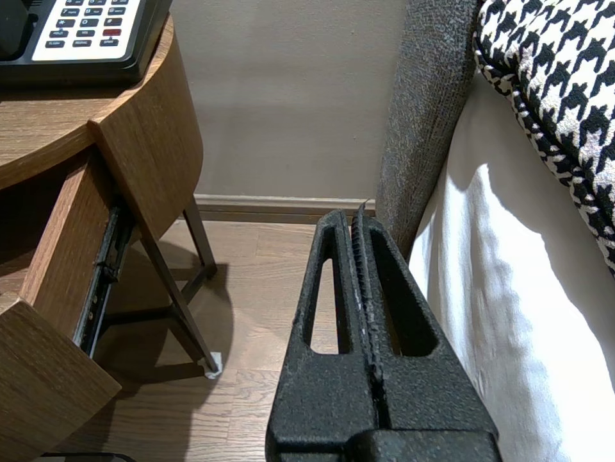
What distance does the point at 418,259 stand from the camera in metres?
0.640

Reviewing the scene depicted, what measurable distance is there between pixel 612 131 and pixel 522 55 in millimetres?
111

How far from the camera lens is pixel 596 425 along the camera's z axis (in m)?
0.269

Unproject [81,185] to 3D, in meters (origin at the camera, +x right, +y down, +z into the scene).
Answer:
(-0.204, -0.040, 0.366)

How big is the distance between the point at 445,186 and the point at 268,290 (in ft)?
2.105

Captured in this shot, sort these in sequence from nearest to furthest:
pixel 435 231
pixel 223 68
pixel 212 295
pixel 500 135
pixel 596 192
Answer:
pixel 596 192 → pixel 500 135 → pixel 435 231 → pixel 223 68 → pixel 212 295

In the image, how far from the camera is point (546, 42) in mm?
302

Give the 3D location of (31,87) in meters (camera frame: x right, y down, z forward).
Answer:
(-0.252, -0.131, 0.368)

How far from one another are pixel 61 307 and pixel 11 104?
19.5 cm

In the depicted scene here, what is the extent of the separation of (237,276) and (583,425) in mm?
898

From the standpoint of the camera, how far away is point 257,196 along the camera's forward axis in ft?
3.596

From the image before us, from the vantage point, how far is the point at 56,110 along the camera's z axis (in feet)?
1.195

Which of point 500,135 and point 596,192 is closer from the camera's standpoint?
point 596,192

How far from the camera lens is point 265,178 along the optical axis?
41.09 inches

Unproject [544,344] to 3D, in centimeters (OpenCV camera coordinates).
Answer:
(18.3, 8.8, 31.4)

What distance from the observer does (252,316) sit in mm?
1006

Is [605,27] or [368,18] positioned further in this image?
[368,18]

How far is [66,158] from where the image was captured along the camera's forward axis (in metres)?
0.357

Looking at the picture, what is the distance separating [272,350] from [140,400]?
30.0 cm

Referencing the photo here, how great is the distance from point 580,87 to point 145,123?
1.195ft

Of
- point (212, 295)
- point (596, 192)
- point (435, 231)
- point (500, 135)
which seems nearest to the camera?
point (596, 192)

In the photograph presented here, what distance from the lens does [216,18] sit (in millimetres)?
716

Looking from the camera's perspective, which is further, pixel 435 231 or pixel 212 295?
pixel 212 295
